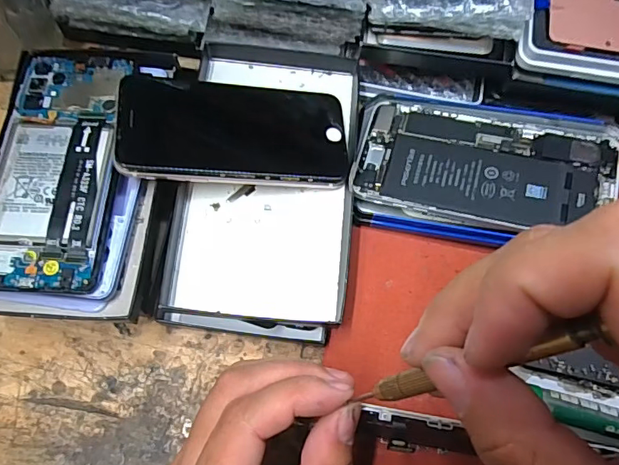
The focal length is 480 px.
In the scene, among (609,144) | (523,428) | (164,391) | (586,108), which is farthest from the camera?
(586,108)

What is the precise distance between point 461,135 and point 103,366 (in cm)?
26.9

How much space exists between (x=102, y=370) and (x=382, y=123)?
0.239m

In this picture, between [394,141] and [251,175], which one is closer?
[251,175]

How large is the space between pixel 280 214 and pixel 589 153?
19.7cm

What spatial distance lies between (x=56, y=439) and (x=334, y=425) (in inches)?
7.09

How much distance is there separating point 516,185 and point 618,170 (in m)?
0.061

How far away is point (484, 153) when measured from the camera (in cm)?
31.5

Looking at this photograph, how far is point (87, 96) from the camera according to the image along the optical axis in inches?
11.73

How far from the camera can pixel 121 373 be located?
279 mm

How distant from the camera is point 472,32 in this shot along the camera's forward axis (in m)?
0.299

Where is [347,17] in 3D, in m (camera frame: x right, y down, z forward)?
(0.023, -0.132, 0.313)

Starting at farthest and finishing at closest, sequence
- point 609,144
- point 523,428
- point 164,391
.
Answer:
point 609,144 > point 164,391 > point 523,428

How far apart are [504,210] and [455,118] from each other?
7.4 centimetres

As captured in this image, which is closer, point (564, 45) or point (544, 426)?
point (544, 426)

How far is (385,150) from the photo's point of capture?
0.325 meters

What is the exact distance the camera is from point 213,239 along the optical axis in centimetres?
29.0

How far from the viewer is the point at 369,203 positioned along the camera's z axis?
1.003ft

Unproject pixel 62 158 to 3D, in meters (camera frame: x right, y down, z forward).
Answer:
(-0.141, -0.041, 0.276)

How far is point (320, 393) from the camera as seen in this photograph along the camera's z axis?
180mm

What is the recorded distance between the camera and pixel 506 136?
0.318m

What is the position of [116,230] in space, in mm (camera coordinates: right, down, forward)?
(-109, 0, 270)

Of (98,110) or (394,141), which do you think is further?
(394,141)
